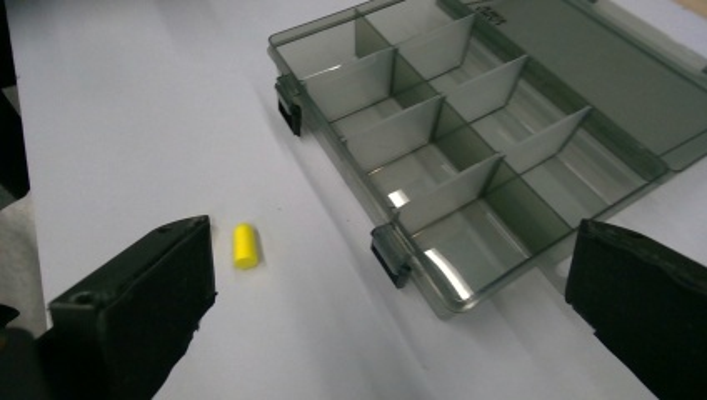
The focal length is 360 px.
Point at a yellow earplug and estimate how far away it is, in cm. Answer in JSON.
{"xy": [245, 260], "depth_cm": 19.0}
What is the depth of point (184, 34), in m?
0.303
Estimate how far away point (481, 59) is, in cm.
25.7
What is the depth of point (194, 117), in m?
0.255
